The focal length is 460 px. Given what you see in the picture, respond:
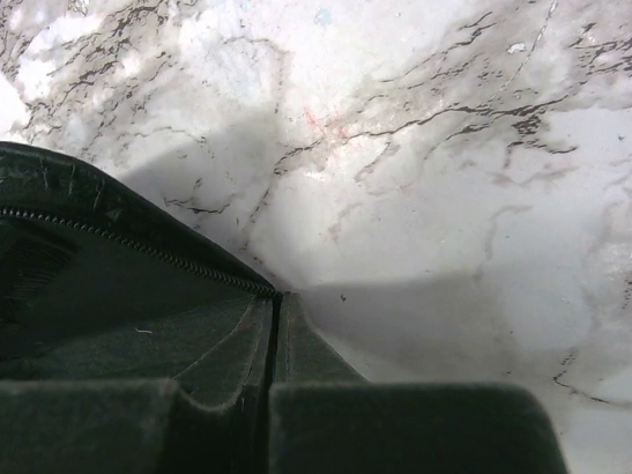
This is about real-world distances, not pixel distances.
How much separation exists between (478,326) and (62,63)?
0.179 m

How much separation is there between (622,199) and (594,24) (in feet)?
0.128

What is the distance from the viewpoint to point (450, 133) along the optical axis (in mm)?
118

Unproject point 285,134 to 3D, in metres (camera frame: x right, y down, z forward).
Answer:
(-0.009, -0.031, 0.139)

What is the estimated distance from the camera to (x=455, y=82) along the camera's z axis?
115 millimetres

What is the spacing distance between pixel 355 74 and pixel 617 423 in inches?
4.47

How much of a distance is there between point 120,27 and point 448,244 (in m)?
0.134

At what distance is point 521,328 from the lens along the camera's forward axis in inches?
4.77

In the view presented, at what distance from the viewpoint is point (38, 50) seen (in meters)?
0.179

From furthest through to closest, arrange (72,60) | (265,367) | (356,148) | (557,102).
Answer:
1. (72,60)
2. (356,148)
3. (557,102)
4. (265,367)

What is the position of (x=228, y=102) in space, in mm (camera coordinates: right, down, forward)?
(-28, -43, 145)

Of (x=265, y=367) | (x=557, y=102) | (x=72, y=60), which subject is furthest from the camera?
(x=72, y=60)

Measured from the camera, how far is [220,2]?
0.139 m

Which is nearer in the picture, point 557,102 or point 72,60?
point 557,102

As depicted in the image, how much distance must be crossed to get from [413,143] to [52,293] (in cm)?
13.4

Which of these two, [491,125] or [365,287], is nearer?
[491,125]

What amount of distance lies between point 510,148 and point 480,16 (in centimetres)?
3.2

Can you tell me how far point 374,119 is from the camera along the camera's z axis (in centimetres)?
12.6

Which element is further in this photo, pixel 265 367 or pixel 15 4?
pixel 15 4

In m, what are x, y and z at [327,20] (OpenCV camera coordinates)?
(0.003, -0.060, 0.126)

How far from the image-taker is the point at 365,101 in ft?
0.414

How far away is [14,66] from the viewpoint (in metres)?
0.188

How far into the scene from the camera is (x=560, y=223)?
11.2 centimetres
